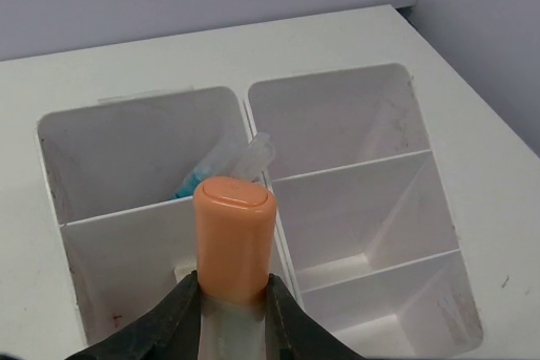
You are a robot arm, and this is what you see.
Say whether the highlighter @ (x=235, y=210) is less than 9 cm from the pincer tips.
Yes.

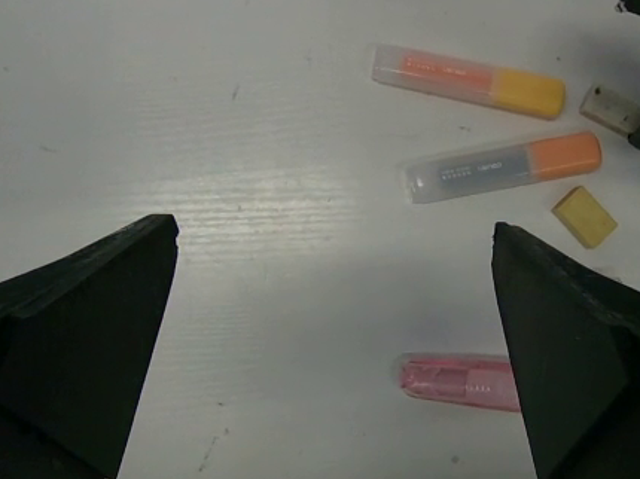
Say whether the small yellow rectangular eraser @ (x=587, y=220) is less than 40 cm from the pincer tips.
Yes.

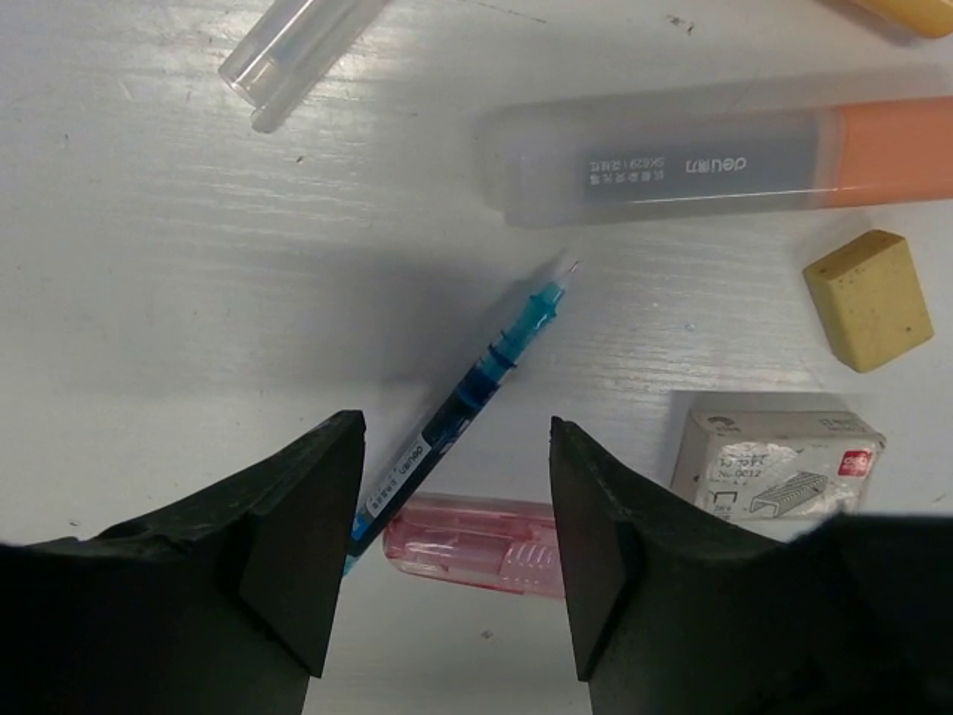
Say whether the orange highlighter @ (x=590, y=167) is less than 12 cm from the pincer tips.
Yes.

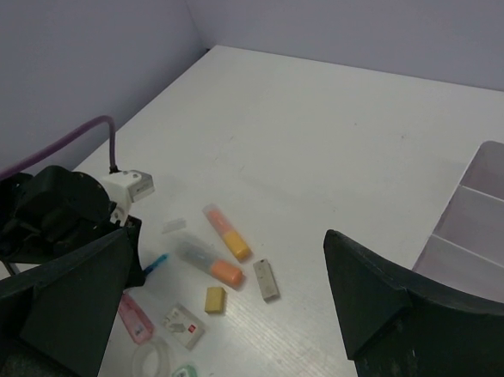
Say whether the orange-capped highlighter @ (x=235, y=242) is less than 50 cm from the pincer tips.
Yes.

